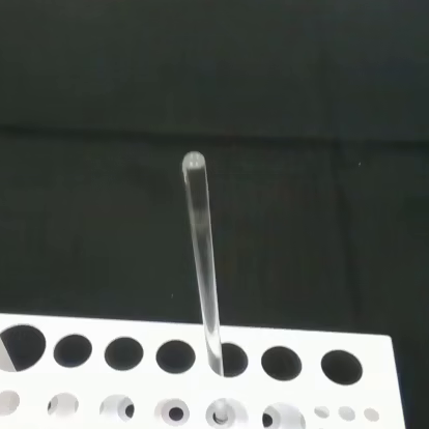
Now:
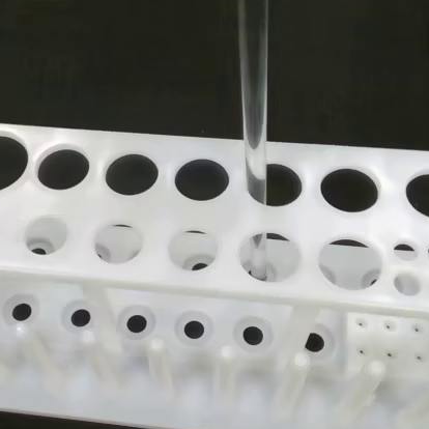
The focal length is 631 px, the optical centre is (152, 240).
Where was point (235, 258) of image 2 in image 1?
[203, 419]
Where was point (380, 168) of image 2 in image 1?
[302, 346]
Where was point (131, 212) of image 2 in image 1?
[124, 384]
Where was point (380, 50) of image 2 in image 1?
[307, 225]
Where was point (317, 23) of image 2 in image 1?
[258, 202]
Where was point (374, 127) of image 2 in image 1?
[305, 289]
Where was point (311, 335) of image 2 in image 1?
out of view
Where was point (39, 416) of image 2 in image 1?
out of view
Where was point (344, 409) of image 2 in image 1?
out of view
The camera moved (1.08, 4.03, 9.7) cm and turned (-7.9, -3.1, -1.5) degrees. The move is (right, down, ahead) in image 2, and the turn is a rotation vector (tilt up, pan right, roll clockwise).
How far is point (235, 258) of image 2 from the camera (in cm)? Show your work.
Same point in image 1: (203, 419)
Lens distortion: small
Corrected for the turn = (203, 419) rotated by (7.9, 3.1, 1.5) degrees = (232, 330)
Disparity in y = 330 - 258 = 72 px
Pixels from centre = 330 - 240 = 90 px
Depth = (focal length * move down - pixels from centre * move ahead) / disparity = (631 * 4.03 - 90 * 9.7) / 72 = (2542.93 - 873) / 72 = 1669.93 / 72 = 23.2 cm
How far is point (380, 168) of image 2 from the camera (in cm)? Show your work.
Same point in image 1: (302, 346)
Lens distortion: small
Corrected for the turn = (302, 346) rotated by (7.9, 3.1, 1.5) degrees = (335, 263)
Disparity in y = 263 - 168 = 95 px
Pixels from centre = 263 - 240 = 23 px
Depth = (focal length * move down - pixels from centre * move ahead) / disparity = (631 * 4.03 - 23 * 9.7) / 95 = (2542.93 - 223.1) / 95 = 2319.83 / 95 = 24.4 cm
